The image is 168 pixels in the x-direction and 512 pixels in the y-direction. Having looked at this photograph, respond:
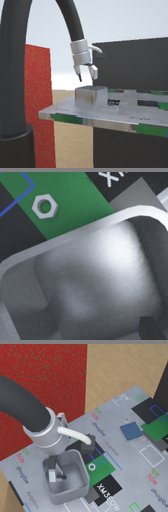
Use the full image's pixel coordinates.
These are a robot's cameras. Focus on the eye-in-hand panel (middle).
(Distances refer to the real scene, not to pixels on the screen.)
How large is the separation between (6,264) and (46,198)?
0.08 m

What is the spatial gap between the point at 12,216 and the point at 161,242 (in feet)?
0.43

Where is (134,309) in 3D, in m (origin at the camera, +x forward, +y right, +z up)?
(0.201, 0.047, -0.050)

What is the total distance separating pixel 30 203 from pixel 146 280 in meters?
0.13

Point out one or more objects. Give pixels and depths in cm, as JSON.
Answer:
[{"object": "nut", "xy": [38, 204], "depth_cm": 18.7}, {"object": "bin", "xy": [104, 283], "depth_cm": 19.9}]

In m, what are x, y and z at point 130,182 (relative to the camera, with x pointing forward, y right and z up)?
(0.190, 0.040, 0.064)

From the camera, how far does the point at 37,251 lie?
0.12 meters

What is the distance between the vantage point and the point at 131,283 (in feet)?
0.65

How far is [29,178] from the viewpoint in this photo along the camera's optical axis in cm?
19.2

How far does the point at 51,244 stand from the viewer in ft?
0.40

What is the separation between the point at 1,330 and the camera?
211 millimetres

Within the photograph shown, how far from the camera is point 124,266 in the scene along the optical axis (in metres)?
0.20

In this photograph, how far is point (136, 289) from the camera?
19.9cm

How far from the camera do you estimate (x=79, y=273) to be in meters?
0.20

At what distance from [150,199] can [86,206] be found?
57 millimetres
